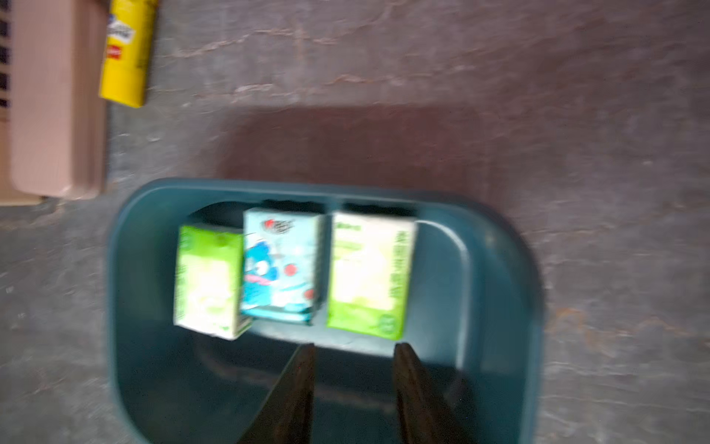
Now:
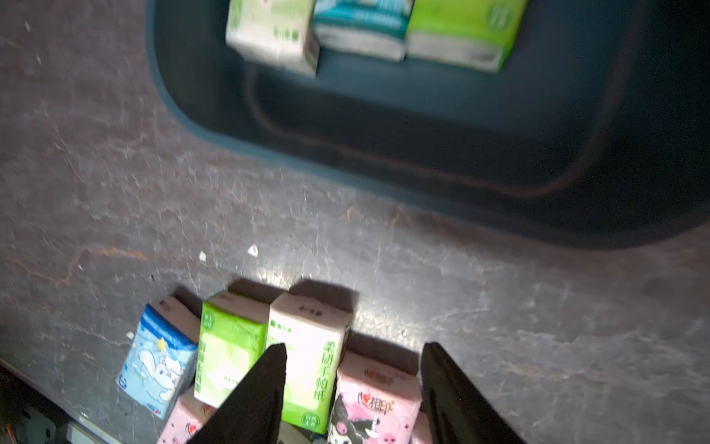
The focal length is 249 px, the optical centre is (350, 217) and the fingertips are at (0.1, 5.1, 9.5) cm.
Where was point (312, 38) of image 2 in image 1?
[240, 320]
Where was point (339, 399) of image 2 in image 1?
out of view
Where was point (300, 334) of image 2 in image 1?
out of view
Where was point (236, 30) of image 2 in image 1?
[181, 319]
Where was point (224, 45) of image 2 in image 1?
[173, 326]
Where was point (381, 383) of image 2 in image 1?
out of view
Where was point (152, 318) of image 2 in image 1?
out of view
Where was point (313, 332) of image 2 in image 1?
out of view
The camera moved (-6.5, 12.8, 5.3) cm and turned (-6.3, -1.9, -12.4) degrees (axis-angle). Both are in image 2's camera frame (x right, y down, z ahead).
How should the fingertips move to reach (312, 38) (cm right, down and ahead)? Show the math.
Match in image 1: (240, 320)
Lens distortion: small, but non-square pixels can throw off triangulation
Estimated depth ≈ 14.6 cm
Right of the camera ≈ -2.2 cm
Down from the camera ≈ -9.8 cm
From the fingertips = (right, down, depth) - fingertips = (-2.2, -9.8, 14.6) - (0.1, 5.1, 9.5) = (-2.3, -14.9, 5.1) cm
Would the fingertips close on that exact spot? no
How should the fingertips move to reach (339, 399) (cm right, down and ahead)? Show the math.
Match in image 1: out of view, so can't triangulate
Estimated depth ≈ 16.0 cm
Right of the camera ≈ -0.7 cm
Down from the camera ≈ 10.9 cm
From the fingertips = (right, down, depth) - fingertips = (-0.7, 10.9, 16.0) - (0.1, 5.1, 9.5) = (-0.8, 5.8, 6.5) cm
Would the fingertips close on that exact spot? no
